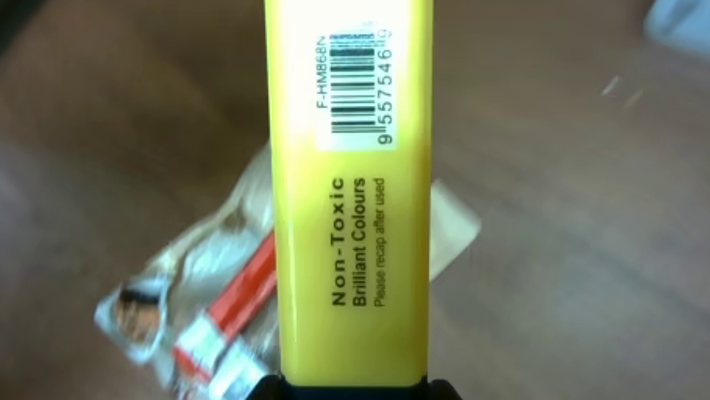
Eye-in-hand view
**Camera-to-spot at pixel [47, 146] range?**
The depth is 43.8cm.

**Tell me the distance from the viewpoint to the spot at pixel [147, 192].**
It's roughly 40.2cm from the lens.

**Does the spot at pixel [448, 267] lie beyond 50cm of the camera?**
no

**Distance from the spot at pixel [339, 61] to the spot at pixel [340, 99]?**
0.5cm or so.

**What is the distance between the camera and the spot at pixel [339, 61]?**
The camera is 7.6cm from the spot at pixel [339, 61].

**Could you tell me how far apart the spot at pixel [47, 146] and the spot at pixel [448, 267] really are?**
roughly 35.4cm

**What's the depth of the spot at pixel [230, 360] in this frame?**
Roughly 31.6cm.

